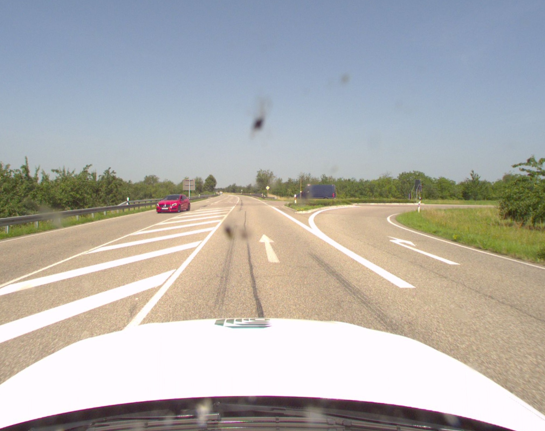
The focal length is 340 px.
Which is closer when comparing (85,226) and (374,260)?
(374,260)

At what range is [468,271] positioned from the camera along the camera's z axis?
287 inches

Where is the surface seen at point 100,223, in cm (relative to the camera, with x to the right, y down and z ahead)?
(-935, 46, 1757)

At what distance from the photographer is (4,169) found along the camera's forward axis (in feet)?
56.9

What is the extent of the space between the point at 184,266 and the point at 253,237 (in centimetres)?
498

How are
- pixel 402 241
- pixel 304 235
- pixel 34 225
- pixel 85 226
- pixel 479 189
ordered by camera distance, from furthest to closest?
pixel 479 189
pixel 85 226
pixel 34 225
pixel 304 235
pixel 402 241

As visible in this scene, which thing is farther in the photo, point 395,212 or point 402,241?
point 395,212

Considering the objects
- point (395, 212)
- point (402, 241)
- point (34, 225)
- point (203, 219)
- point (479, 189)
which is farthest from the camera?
point (479, 189)

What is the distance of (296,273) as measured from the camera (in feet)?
21.9

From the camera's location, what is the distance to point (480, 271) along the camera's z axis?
743 cm

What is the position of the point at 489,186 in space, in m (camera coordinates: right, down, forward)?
(37.44, -5.19, 63.74)

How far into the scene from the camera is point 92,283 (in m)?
5.70

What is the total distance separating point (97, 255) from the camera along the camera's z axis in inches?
322

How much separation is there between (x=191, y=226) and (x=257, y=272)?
9.44m

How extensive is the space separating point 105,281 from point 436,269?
6.41m

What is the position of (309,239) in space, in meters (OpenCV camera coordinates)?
(1.14, 0.75, 11.55)

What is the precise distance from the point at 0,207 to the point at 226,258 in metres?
16.0

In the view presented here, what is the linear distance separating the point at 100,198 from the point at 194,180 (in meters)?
32.5

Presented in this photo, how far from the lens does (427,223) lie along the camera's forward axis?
62.3ft

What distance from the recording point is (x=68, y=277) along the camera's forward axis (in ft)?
19.8

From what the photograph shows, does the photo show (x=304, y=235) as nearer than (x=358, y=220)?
Yes

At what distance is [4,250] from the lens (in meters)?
9.18

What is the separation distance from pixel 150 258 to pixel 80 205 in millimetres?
23774
